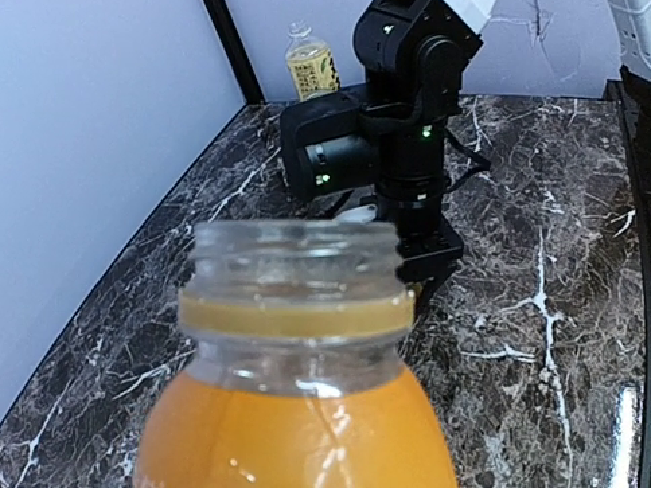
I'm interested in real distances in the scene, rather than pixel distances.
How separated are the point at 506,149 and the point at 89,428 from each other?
2.111 feet

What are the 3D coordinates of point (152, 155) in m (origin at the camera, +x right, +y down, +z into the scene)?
(-0.299, -0.157, 0.756)

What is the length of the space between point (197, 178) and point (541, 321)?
0.593m

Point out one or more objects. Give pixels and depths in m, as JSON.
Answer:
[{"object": "bottle", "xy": [295, 479], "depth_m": 0.055}]

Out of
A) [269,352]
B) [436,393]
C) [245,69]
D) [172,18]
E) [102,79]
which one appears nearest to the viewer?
[269,352]

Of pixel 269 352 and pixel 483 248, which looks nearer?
pixel 269 352

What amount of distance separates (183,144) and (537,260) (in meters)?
0.642

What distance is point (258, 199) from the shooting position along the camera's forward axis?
673 mm

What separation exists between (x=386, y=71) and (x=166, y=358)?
392mm

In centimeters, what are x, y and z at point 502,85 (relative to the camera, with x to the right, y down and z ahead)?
(32.9, -29.2, 77.9)

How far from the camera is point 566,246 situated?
461mm

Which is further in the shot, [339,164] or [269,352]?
[339,164]

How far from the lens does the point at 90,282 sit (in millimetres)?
655

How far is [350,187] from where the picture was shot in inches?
12.85

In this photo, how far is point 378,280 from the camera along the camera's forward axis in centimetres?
6.7

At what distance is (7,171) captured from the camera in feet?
1.692

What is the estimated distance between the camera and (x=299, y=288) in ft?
0.204

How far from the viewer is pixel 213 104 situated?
2.905 ft
